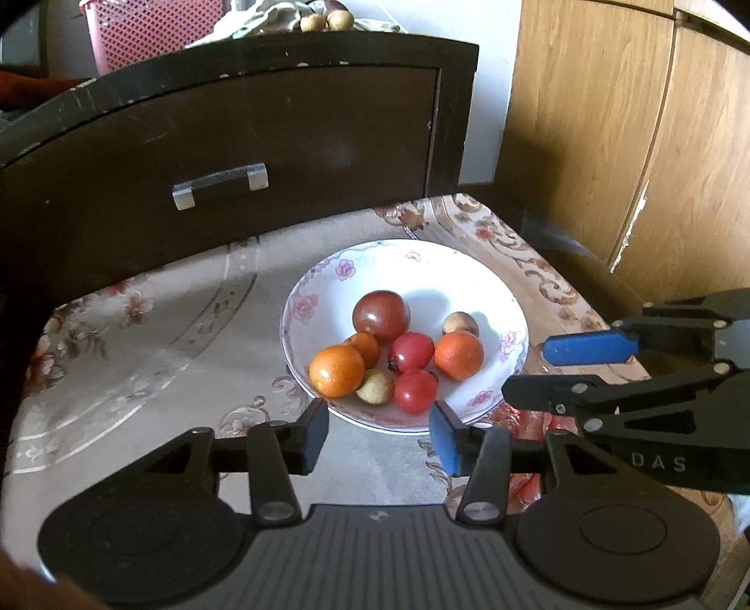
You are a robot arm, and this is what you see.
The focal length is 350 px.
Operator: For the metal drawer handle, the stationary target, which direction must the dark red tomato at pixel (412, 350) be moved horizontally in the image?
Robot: Left.
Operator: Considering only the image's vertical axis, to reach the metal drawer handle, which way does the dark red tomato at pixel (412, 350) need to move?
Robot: Up.
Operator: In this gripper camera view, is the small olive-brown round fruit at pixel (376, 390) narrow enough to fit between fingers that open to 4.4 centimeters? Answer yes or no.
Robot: Yes.
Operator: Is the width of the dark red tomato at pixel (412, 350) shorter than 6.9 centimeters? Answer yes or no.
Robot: Yes.
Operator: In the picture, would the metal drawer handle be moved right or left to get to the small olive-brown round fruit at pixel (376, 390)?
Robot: Right.
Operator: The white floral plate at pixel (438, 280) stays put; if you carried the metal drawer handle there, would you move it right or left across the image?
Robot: Right.
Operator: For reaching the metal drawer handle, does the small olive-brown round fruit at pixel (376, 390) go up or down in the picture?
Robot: Up.
